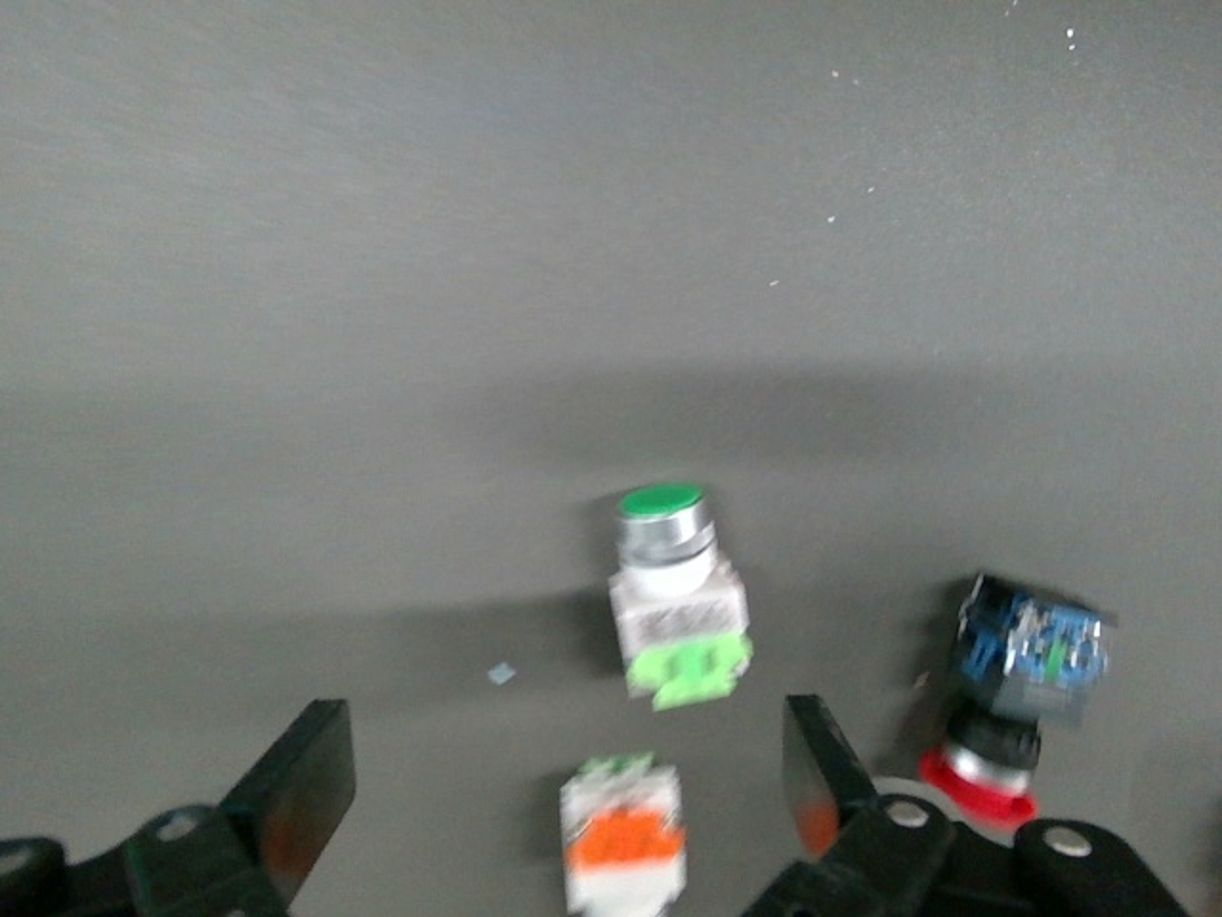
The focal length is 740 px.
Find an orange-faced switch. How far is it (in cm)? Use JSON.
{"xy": [625, 854], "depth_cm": 23.8}
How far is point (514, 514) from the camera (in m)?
0.24
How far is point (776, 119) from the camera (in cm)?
21.4
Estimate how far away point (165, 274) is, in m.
0.21
